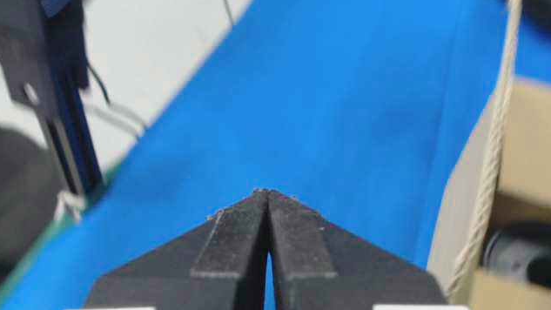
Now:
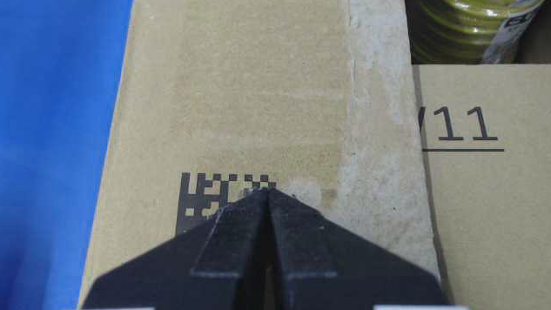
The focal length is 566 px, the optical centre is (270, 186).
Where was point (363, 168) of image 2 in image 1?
out of view
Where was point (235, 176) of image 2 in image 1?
out of view
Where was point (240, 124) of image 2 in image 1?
out of view
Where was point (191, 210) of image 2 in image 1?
out of view
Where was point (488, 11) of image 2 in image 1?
out of view
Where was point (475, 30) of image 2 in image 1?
out of view
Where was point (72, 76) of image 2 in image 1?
hidden
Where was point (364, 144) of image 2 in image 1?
out of view
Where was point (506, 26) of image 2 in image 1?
out of view
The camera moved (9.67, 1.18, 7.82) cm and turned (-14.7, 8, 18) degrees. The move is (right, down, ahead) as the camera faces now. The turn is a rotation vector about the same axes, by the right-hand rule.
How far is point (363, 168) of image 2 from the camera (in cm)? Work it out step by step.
Match in image 1: out of view, so can't triangulate
Estimated depth ≈ 18.4 cm
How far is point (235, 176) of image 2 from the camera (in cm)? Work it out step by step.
Match in image 1: out of view, so can't triangulate
Estimated depth ≈ 18.2 cm
